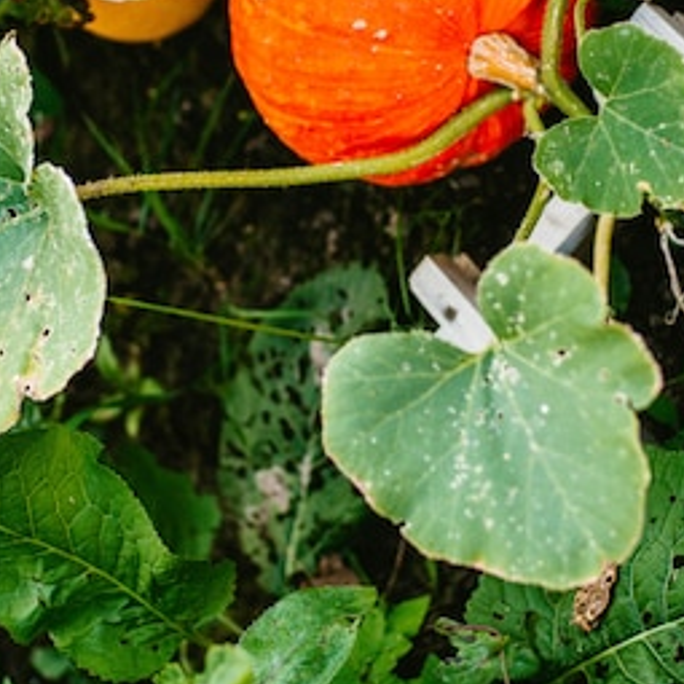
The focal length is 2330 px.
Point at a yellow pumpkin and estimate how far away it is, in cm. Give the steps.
Location: (148, 12)
Edges: (84, 22), (213, 1)
Size in the image = √((213 − 84)² + (22 − 1)²) = 131 px
Actual size ≈ 8.2 cm
Distance = focal length × actual size / size in the image = 2330 × 8.2 / 131 = 145.8 cm
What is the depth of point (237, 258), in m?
1.548
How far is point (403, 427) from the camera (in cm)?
110.6
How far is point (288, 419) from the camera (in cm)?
146.8
